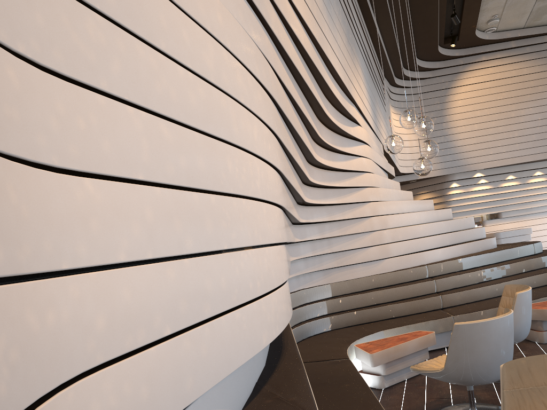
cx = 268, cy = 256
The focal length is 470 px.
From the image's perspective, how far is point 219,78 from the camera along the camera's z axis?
1583 mm

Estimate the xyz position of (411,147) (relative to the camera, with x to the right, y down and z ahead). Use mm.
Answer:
(3974, -3027, 13087)

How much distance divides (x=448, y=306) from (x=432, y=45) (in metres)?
8.45

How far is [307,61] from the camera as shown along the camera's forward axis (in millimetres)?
3377

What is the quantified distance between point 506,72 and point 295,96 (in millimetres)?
12266

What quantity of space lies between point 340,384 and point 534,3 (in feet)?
38.2

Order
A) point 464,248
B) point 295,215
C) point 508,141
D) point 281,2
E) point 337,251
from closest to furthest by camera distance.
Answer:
point 281,2 < point 295,215 < point 337,251 < point 464,248 < point 508,141

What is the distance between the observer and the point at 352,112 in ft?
16.7

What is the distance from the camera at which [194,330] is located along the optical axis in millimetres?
1198

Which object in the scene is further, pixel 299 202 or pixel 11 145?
pixel 299 202

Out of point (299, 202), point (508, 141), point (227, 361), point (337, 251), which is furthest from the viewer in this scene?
point (508, 141)

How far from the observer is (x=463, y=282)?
6.06 meters

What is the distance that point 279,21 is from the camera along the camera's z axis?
2613 millimetres

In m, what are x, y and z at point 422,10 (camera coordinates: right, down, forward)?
(3.18, -5.03, 9.67)

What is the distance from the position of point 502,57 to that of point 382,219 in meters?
9.77

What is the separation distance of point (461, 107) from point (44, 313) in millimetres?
14131

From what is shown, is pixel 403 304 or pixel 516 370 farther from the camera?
pixel 403 304

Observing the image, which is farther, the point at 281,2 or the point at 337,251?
the point at 337,251

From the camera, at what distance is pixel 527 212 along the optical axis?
14.2 metres

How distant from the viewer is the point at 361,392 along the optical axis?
318 cm

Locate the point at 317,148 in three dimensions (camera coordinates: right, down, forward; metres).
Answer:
(0.47, -1.02, 4.46)

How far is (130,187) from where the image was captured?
1.02 meters

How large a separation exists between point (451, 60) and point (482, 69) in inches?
35.3
